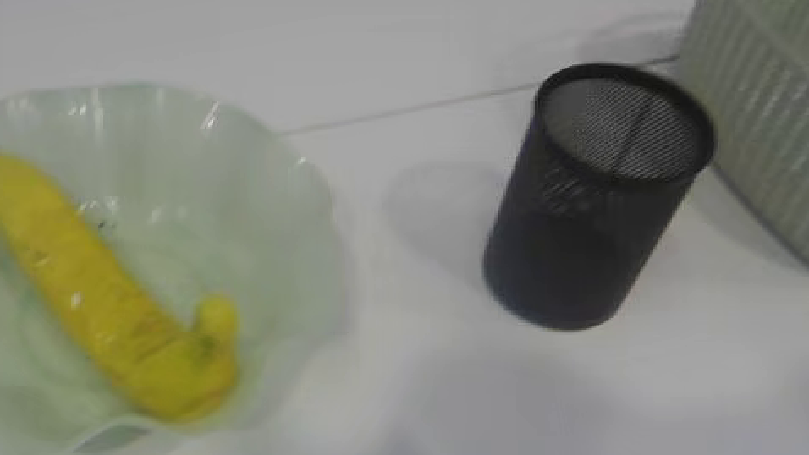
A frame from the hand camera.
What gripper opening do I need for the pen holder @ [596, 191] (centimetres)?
I'd estimate 7.5 cm.
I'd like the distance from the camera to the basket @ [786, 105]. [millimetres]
443 mm or so.
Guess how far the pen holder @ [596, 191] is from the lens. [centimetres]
It's 37.1 cm away.
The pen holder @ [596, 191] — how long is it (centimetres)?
13.2 cm, roughly.
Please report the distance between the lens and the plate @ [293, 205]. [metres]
0.417 m from the camera.
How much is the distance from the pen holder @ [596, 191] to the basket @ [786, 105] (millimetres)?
Around 153 mm.
